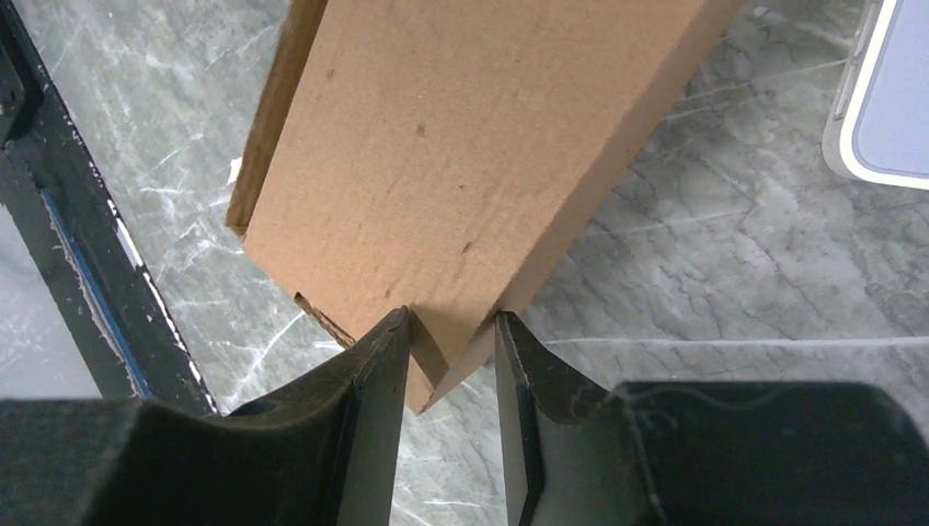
How far apart are the fingertips and the box seen at (471, 143)? Give it in inches.
Answer:
2.2 in
